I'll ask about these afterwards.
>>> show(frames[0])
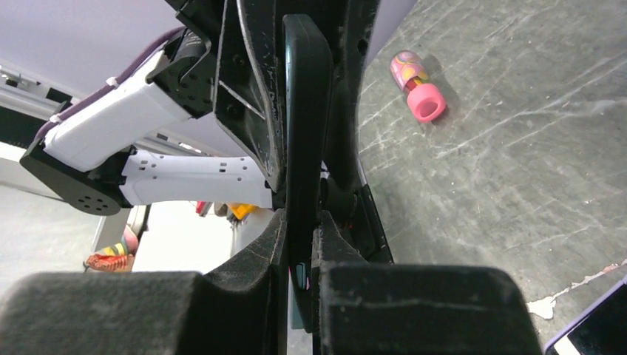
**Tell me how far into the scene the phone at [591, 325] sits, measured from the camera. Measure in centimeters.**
22.0 cm

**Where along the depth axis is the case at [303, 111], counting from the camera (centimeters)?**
9.9 cm

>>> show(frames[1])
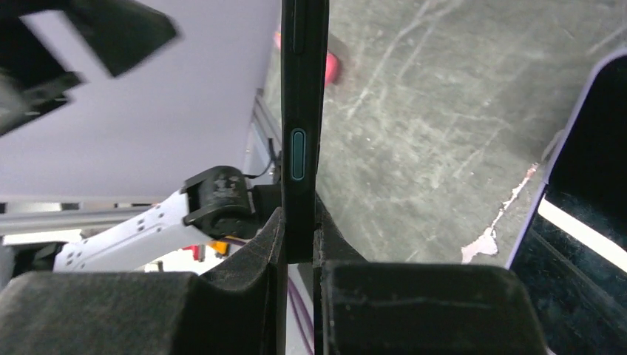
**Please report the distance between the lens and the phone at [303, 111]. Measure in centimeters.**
10.0 cm

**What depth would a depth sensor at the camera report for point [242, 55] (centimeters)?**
60.0 cm

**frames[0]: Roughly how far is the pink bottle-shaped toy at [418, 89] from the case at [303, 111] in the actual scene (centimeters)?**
35.5 cm

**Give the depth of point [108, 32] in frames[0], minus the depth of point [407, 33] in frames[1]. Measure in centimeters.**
32.5 cm

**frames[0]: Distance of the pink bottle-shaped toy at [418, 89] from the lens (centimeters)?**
41.5 cm

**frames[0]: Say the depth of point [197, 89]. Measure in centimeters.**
28.2 cm

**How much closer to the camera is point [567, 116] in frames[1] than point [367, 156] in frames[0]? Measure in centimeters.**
37.0 cm

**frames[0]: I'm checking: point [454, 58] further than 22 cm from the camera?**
yes

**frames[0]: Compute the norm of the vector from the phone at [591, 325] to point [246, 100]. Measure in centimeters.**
27.6 cm

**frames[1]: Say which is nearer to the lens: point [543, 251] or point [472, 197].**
point [543, 251]

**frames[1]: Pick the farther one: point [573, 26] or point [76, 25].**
point [76, 25]

